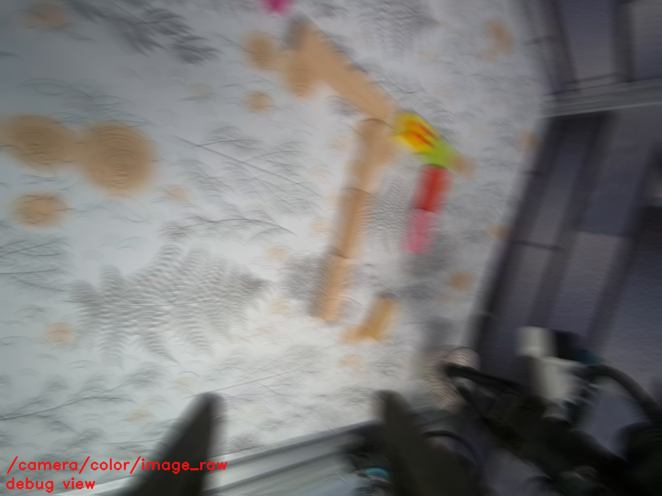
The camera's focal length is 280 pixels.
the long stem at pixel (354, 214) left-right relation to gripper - Right
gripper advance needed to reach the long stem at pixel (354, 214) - 24.1 centimetres
